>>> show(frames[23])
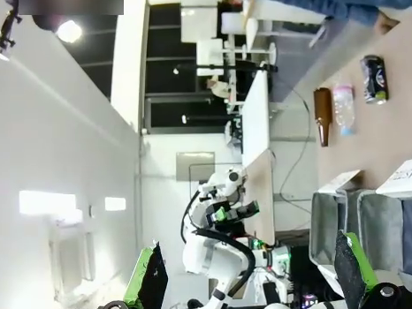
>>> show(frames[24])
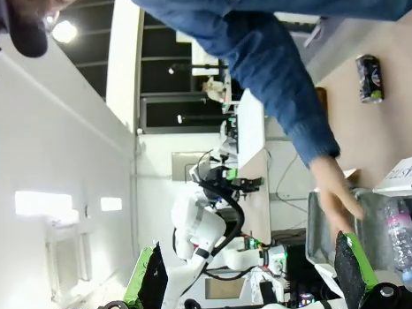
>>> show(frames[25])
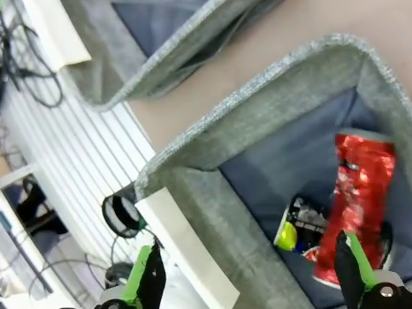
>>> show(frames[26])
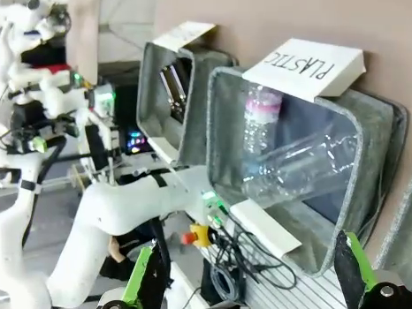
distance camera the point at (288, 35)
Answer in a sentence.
The camera sees the point at (288, 35) at a depth of 0.47 m.

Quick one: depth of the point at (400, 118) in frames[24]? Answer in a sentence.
Measured from the camera, the point at (400, 118) in frames[24] is 0.60 m away.

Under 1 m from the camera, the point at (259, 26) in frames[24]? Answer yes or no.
yes

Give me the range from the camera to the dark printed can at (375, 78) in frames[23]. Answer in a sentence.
Along the camera's viewing axis, the dark printed can at (375, 78) in frames[23] is 0.65 m out.

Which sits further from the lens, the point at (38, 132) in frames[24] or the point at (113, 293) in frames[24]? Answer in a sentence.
Of the pair the point at (113, 293) in frames[24] and the point at (38, 132) in frames[24], the one farther out is the point at (113, 293) in frames[24].

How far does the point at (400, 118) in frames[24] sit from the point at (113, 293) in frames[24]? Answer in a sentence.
Going straight from the point at (113, 293) in frames[24] to the point at (400, 118) in frames[24] covers 3.85 m.

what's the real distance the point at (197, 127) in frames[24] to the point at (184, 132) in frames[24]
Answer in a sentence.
Measured in 3D, the distance from the point at (197, 127) in frames[24] to the point at (184, 132) in frames[24] is 0.25 m.

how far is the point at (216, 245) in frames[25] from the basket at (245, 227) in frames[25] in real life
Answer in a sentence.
The point at (216, 245) in frames[25] lies at a distance from the basket at (245, 227) in frames[25] of about 0.04 m.

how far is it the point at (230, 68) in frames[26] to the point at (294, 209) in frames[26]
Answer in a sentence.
distance from the point at (230, 68) in frames[26] to the point at (294, 209) in frames[26] is roughly 0.24 m

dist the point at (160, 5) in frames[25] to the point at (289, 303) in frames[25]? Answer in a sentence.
The distance of the point at (160, 5) in frames[25] from the point at (289, 303) in frames[25] is about 0.35 m.

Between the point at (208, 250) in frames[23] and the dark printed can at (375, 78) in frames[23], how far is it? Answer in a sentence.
In the real scene, the dark printed can at (375, 78) in frames[23] and the point at (208, 250) in frames[23] are separated by 0.62 m, point to point.

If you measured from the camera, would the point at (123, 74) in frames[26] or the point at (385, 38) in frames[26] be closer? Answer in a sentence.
The nearer to the camera, of the point at (123, 74) in frames[26] and the point at (385, 38) in frames[26], is the point at (385, 38) in frames[26].

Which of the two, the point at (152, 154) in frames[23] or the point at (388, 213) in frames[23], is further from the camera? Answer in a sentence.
Between the point at (152, 154) in frames[23] and the point at (388, 213) in frames[23], the greater distance from the camera belongs to the point at (152, 154) in frames[23].

